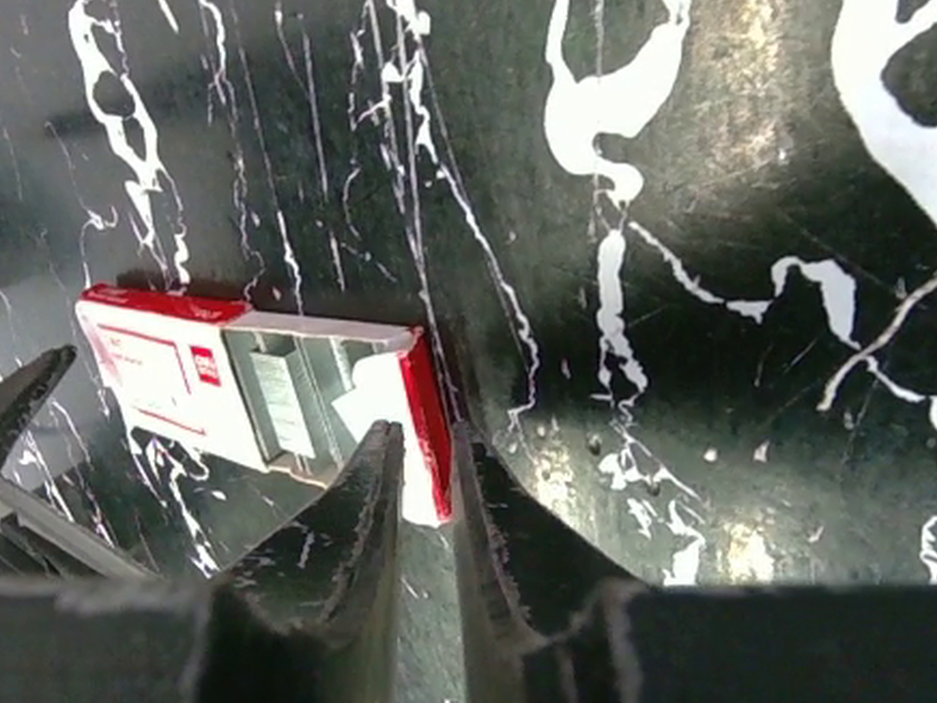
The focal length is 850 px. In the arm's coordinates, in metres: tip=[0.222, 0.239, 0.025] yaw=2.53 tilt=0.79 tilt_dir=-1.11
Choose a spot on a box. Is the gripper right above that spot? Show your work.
Box: at (271, 392)
Where the gripper would land: (480, 411)
Gap right in the picture ≈ -0.051 m
Gap up in the picture ≈ -0.013 m (as if seen from straight overhead; perspective puts the point's pixel above the landing spot)
Picture right, in the arm's axes = (cos(yaw), sin(yaw)) = (cos(2.53), sin(2.53)) = (-0.819, 0.574)
Picture up, in the arm's axes = (-sin(yaw), cos(yaw)) = (-0.574, -0.819)
Move = gap right × picture right + gap up × picture up = -0.051 × (-0.819, 0.574) + (-0.013) × (-0.574, -0.819) = (0.049, -0.019) m
Goal = tip + move = (0.222, 0.239) + (0.049, -0.019) = (0.271, 0.220) m
Distance to move = √(0.049² + (-0.019)²) = 0.053 m
Lined up (within 0.02 m)? 0.053 ≥ 0.02, so no
